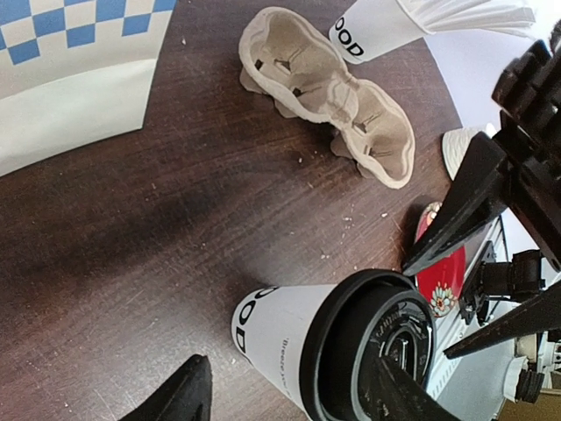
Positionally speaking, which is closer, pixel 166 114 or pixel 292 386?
pixel 292 386

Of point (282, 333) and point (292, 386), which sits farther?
point (282, 333)

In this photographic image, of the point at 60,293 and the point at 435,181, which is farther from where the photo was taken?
the point at 435,181

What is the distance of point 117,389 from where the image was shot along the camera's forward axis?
157mm

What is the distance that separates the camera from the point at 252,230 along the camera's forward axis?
0.760 feet

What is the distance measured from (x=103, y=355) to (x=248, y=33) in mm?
255

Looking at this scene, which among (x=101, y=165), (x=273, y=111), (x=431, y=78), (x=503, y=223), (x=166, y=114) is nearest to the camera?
(x=101, y=165)

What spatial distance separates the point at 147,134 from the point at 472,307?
525 mm

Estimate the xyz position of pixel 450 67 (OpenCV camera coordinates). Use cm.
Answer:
(35.8, -33.5, 52.4)

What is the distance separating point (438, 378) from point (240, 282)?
36.1 centimetres

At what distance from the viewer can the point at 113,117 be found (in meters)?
0.154

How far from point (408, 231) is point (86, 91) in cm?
35.5

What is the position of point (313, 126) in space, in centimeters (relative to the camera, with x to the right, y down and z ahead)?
(2.5, -9.1, 28.1)

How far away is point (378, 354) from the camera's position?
0.114 m

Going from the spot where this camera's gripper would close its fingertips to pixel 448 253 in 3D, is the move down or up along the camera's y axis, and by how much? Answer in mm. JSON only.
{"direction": "up", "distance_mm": 34}

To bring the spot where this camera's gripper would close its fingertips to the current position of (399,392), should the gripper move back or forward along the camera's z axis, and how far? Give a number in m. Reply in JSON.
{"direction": "back", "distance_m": 0.026}

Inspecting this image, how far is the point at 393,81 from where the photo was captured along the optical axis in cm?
38.3

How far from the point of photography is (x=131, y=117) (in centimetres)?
16.7

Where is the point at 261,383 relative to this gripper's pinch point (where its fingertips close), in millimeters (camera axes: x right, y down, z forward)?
(-23, 83, 125)

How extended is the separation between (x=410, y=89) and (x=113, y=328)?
1.592 ft

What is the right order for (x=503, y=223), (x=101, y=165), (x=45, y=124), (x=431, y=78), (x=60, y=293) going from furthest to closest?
(x=503, y=223) → (x=431, y=78) → (x=101, y=165) → (x=60, y=293) → (x=45, y=124)

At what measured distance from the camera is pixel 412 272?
14.6 cm

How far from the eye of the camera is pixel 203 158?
0.216 meters

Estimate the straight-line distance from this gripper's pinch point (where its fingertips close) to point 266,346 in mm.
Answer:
65

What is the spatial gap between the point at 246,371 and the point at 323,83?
10.17 inches

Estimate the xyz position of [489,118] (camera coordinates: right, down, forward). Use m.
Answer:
(0.436, -0.217, 0.512)

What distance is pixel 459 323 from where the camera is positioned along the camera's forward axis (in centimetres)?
41.4
